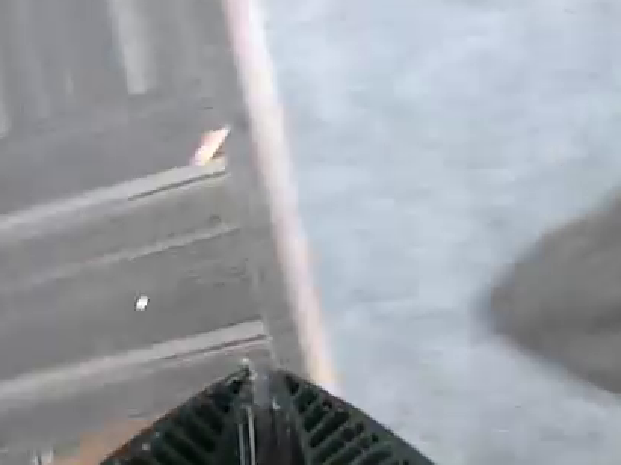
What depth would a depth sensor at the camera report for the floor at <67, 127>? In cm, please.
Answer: 24.0
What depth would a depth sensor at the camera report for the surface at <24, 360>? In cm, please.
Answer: 24.6
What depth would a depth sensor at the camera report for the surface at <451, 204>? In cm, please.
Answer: 22.3
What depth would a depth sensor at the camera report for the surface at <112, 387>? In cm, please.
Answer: 24.1
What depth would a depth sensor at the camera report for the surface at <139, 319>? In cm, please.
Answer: 23.9
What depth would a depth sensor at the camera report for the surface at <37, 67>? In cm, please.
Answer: 24.1
